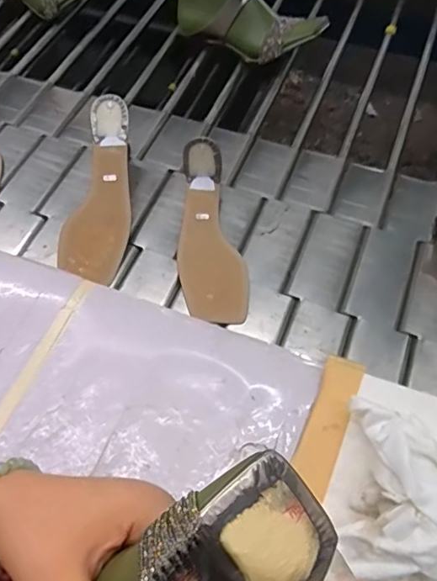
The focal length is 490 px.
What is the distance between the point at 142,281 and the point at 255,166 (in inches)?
8.76

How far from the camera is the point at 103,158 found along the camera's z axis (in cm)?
58.7

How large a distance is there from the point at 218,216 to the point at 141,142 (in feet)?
0.558

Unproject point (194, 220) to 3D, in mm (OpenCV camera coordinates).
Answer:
(-28, -83, 583)

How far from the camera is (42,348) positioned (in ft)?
1.514

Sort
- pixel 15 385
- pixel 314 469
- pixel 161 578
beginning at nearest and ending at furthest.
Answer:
pixel 161 578
pixel 314 469
pixel 15 385

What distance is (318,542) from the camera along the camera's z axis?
222mm

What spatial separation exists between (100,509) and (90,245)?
0.364 metres

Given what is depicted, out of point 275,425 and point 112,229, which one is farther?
point 112,229

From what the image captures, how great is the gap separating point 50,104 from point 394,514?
2.168 ft

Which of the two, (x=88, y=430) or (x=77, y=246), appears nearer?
(x=88, y=430)

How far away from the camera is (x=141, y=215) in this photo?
60.2 cm

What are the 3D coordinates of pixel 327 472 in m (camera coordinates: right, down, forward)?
(0.088, 0.147, 0.397)

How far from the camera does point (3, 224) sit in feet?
1.951

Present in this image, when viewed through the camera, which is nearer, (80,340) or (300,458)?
(300,458)

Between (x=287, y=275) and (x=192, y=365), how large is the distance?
0.560 feet

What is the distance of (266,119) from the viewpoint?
915mm

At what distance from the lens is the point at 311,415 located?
1.379ft

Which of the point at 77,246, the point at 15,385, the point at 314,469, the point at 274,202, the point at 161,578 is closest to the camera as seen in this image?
the point at 161,578

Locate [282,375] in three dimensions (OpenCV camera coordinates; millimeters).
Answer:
(58, 77, 445)

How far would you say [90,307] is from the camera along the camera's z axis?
0.486 m

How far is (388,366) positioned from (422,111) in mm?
637

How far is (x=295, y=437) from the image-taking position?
409mm
